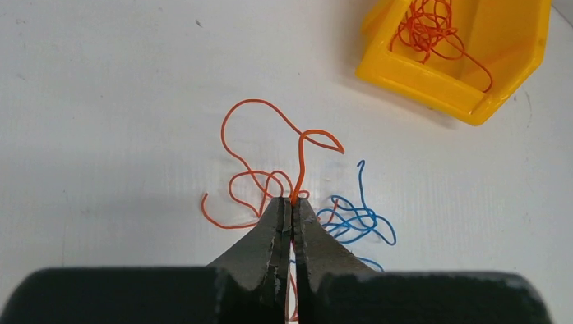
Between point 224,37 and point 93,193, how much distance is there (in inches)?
6.15

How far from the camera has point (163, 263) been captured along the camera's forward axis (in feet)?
0.86

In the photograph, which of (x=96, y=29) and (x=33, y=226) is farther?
(x=96, y=29)

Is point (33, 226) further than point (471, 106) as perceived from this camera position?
No

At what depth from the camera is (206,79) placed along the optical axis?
0.28m

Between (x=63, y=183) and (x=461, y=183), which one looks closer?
(x=63, y=183)

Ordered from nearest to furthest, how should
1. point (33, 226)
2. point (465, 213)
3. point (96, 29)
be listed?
point (33, 226) < point (96, 29) < point (465, 213)

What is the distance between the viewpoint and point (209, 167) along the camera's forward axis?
0.901ft

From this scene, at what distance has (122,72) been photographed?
0.27m

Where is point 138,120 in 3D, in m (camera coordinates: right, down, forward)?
(-0.112, -0.031, 0.268)

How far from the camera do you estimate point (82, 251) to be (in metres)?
0.25

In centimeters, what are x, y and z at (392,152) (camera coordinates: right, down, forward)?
(9.2, -0.8, 30.6)

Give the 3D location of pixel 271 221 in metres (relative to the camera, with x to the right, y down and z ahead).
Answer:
(-0.005, 0.018, 0.109)

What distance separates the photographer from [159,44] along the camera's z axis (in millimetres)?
277

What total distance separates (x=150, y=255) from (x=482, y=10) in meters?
0.36

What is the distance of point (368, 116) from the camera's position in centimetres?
30.4

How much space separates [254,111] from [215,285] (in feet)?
0.85

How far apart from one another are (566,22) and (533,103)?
10.5 cm

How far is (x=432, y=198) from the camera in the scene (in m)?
0.31

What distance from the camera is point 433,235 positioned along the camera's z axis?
307 mm

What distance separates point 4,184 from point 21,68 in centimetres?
8.4

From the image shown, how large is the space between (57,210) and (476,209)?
1.124ft

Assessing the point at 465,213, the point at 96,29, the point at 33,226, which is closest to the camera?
the point at 33,226
